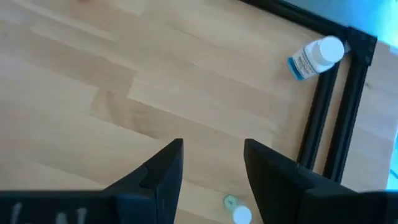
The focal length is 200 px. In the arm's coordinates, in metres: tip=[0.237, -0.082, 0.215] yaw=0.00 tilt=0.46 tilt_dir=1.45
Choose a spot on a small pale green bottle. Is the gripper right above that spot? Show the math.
Small pale green bottle: at (235, 212)
Spot straight below the gripper: (197, 135)
Error right in the image ≈ 0.051 m
Error up in the image ≈ -0.104 m
Image right, in the arm's axes = (cos(yaw), sin(yaw)) = (cos(0.00), sin(0.00)) = (1.000, 0.000)
Image up, in the arm's axes = (-sin(yaw), cos(yaw)) = (0.000, 1.000)
Move = error right × image right + error up × image up = 0.051 × (1.000, 0.000) + (-0.104) × (0.000, 1.000) = (0.051, -0.104) m
New position = tip + move = (0.237, -0.082) + (0.051, -0.104) = (0.288, -0.186) m
Length of the move = √(0.051² + (-0.104)²) = 0.116 m
Lined up (within 0.02 m)? 0.116 ≥ 0.02, so no
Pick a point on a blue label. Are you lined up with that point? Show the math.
Blue label: at (295, 68)
Spot straight below the gripper: (197, 135)
Error right in the image ≈ 0.175 m
Error up in the image ≈ 0.118 m
Image right, in the arm's axes = (cos(yaw), sin(yaw)) = (cos(0.00), sin(0.00)) = (1.000, 0.000)
Image up, in the arm's axes = (-sin(yaw), cos(yaw)) = (0.000, 1.000)
Move = error right × image right + error up × image up = 0.175 × (1.000, 0.000) + 0.118 × (0.000, 1.000) = (0.175, 0.118) m
New position = tip + move = (0.237, -0.082) + (0.175, 0.118) = (0.412, 0.036) m
Length of the move = √(0.175² + 0.118²) = 0.211 m
Lined up (within 0.02 m)? 0.211 ≥ 0.02, so no
